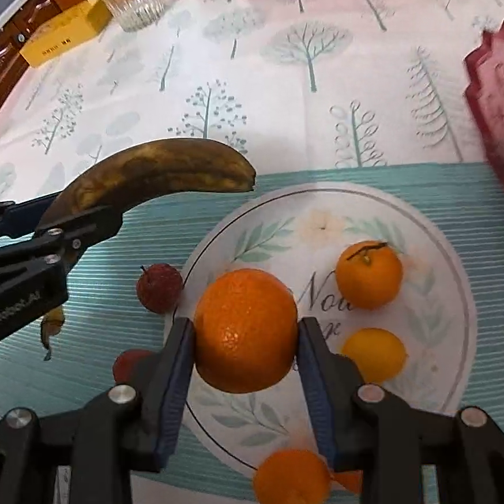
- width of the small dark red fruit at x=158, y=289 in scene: 30 millimeters
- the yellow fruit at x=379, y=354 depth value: 167 millimeters
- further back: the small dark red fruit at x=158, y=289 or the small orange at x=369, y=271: The small dark red fruit
